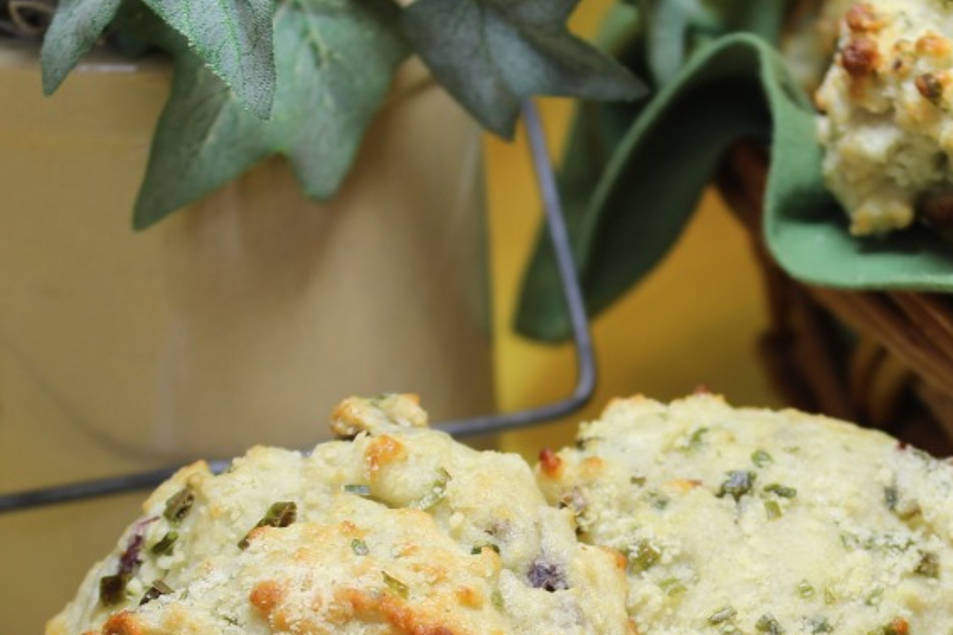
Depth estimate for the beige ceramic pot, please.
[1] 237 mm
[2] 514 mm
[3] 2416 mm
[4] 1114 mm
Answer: 2
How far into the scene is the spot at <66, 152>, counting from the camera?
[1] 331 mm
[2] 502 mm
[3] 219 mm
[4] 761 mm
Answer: 2
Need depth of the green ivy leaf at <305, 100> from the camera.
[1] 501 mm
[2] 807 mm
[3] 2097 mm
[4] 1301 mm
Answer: 1
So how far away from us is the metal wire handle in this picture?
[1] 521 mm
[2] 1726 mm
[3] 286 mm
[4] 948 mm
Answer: 1
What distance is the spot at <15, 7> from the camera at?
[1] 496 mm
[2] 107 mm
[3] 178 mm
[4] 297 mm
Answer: 1
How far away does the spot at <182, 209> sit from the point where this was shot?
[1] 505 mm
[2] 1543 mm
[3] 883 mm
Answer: 1
